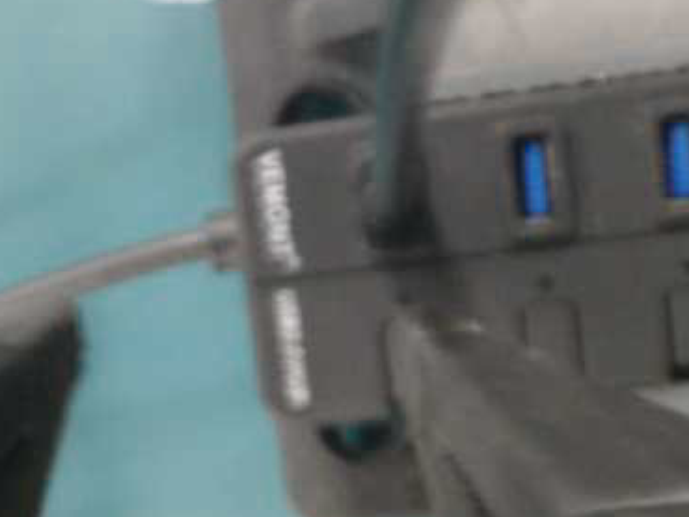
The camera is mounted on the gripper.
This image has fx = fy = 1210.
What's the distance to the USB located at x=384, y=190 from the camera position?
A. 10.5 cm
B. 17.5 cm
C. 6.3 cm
B
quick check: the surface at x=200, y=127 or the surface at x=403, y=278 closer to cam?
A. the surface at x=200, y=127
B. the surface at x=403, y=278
B
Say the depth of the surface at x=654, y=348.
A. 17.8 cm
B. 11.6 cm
A
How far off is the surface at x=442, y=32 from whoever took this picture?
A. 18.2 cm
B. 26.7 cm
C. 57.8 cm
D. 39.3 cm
A
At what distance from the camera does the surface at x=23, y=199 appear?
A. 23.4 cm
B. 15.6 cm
A
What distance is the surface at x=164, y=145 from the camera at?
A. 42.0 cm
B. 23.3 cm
B
